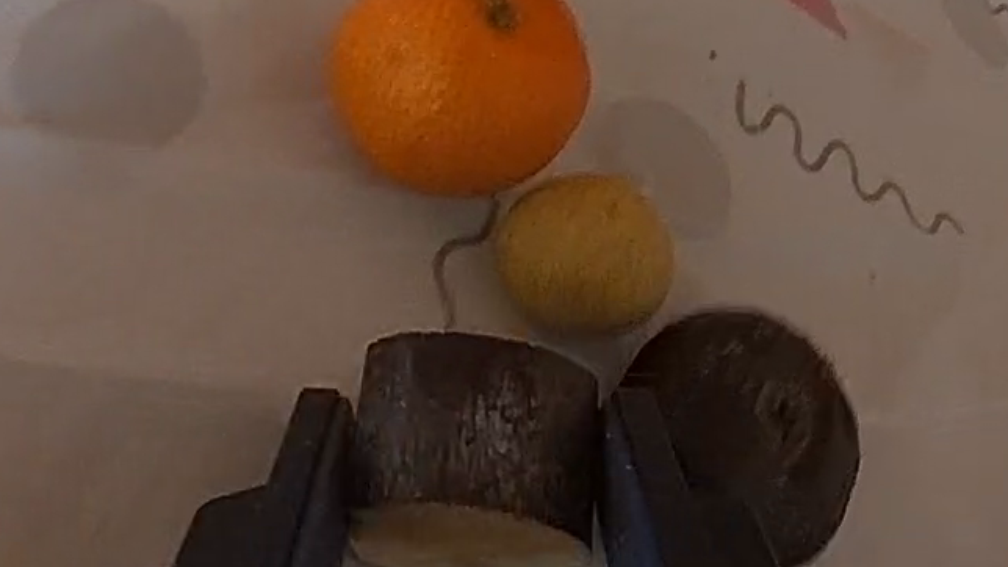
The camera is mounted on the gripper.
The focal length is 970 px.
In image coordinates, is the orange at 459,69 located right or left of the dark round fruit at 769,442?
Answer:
left
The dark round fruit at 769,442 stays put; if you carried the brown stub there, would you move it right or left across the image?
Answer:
right
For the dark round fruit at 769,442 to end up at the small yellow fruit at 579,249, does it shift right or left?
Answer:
left
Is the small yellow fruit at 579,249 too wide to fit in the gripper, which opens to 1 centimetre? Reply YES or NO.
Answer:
YES
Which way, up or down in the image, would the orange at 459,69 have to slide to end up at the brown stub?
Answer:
down
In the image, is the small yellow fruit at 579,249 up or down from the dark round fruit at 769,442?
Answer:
up
